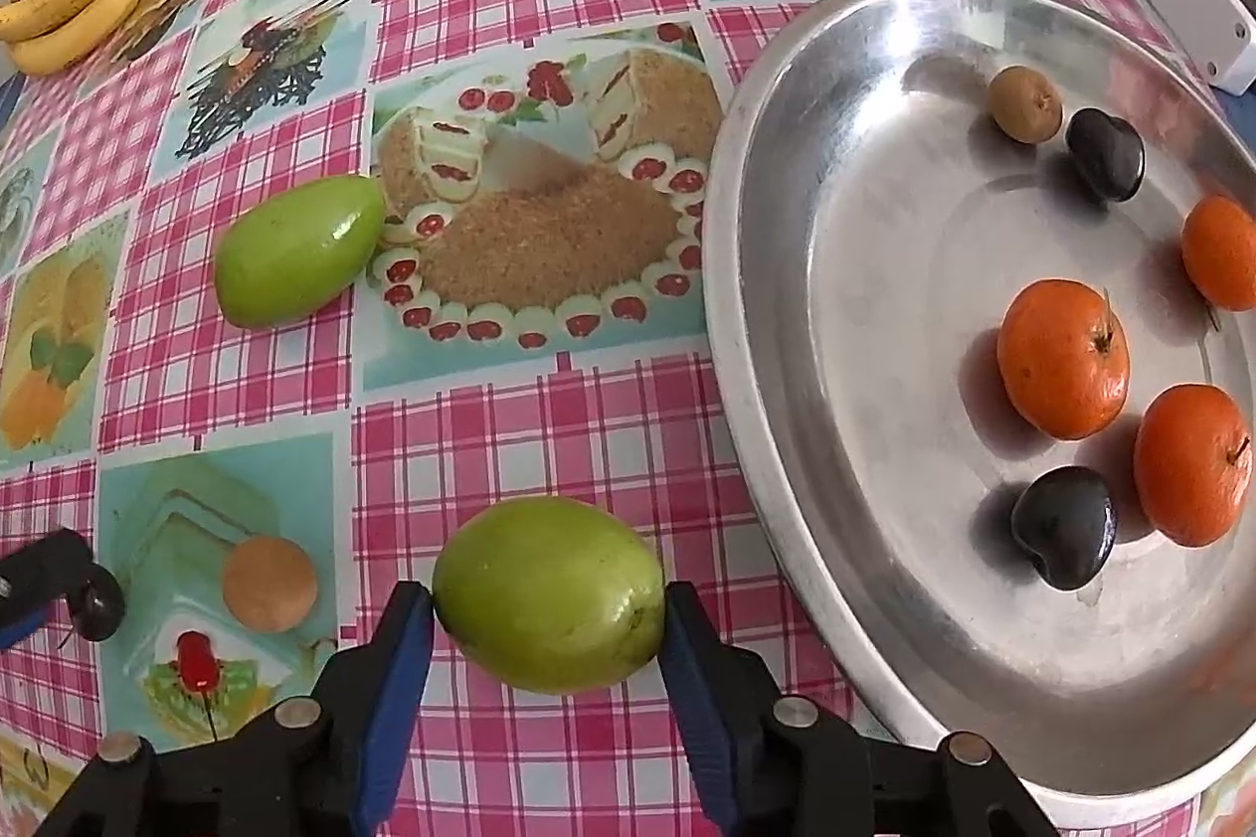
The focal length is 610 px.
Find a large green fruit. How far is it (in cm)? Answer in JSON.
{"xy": [546, 593], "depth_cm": 10.2}
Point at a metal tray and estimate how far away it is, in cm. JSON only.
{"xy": [839, 354], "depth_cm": 13.3}
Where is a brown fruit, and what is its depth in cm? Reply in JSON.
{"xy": [269, 584], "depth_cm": 14.1}
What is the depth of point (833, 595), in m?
0.096
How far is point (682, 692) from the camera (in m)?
0.093
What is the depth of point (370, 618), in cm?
15.2
